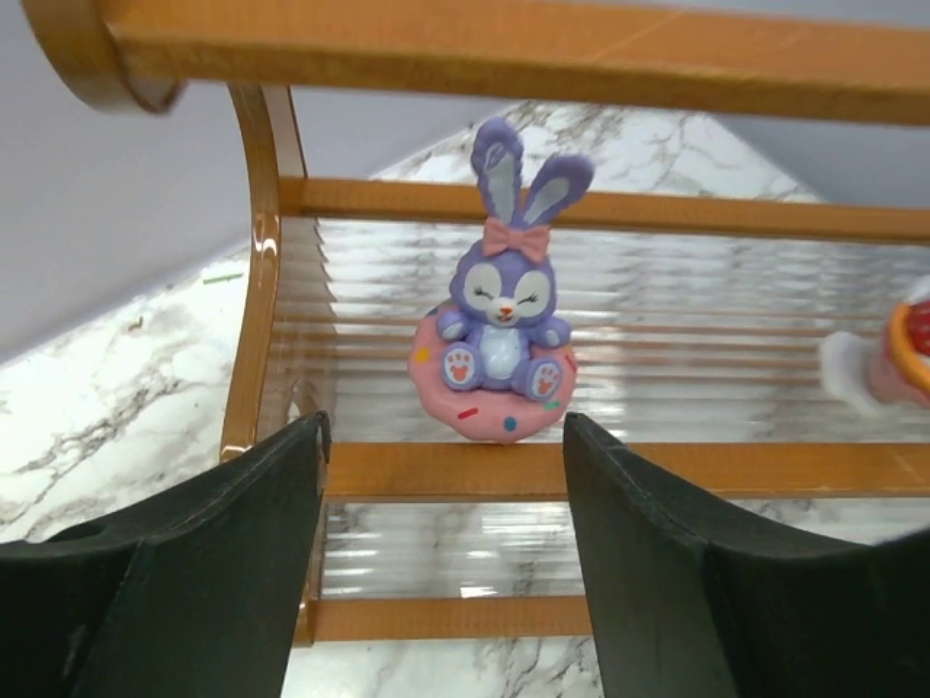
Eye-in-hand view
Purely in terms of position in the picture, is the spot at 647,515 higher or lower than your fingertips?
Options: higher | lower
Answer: lower
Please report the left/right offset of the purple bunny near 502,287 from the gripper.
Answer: 1.7 cm to the right
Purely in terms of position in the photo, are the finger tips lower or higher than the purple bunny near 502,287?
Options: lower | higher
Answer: lower
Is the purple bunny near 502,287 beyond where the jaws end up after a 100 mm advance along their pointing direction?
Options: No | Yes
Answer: No
